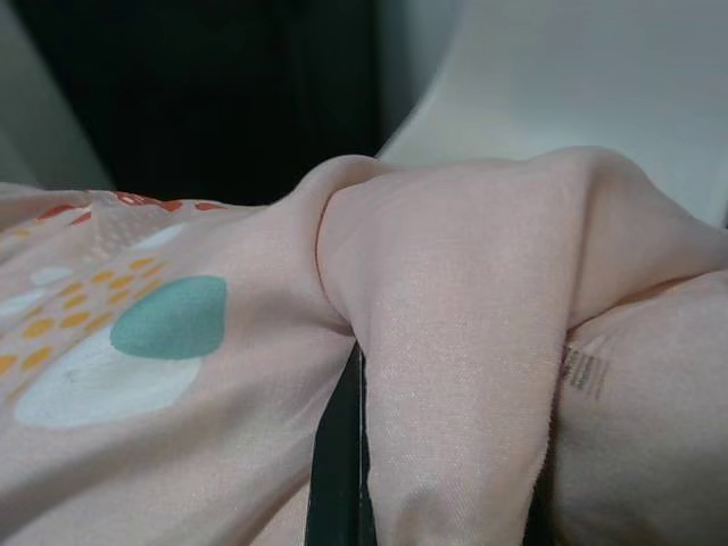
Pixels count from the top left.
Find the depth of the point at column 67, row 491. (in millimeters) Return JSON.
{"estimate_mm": 89}

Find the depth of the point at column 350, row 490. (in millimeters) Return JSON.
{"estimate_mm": 63}

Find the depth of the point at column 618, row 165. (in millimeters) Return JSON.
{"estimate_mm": 76}

